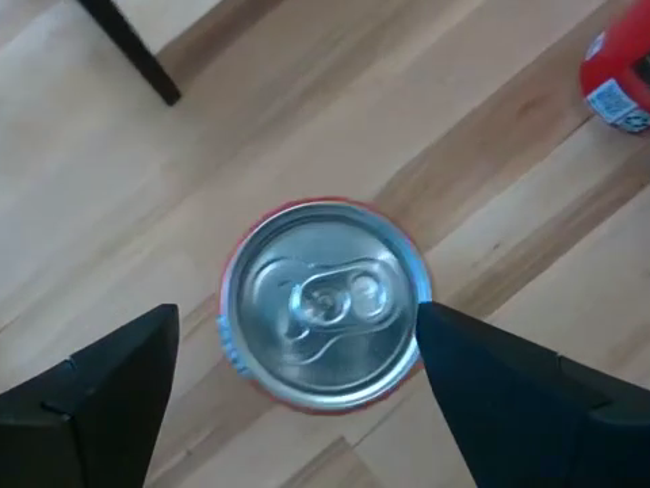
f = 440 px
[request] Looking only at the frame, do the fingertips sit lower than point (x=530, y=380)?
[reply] No
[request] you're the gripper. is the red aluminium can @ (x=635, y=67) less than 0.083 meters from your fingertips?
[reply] No
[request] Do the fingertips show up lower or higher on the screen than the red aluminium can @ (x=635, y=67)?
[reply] Lower
